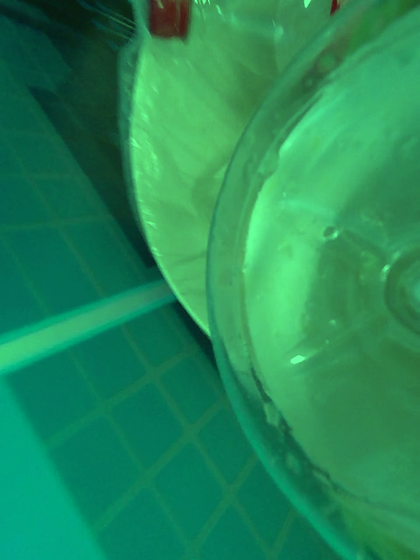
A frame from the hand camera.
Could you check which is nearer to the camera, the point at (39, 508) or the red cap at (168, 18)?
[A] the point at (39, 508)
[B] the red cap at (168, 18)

[A] the point at (39, 508)

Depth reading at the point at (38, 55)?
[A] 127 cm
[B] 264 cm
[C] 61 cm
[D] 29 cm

[D] 29 cm

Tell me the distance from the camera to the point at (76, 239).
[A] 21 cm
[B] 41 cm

[A] 21 cm

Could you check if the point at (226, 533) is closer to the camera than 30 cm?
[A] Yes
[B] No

[A] Yes

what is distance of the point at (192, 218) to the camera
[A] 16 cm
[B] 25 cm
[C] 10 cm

[B] 25 cm

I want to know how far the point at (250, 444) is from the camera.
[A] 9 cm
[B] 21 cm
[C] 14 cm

[B] 21 cm

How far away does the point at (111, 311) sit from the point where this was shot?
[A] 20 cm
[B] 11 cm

[A] 20 cm

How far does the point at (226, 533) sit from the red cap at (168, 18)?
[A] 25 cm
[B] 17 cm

[A] 25 cm

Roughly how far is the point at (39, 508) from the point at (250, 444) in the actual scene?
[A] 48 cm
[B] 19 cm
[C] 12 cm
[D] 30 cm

[C] 12 cm

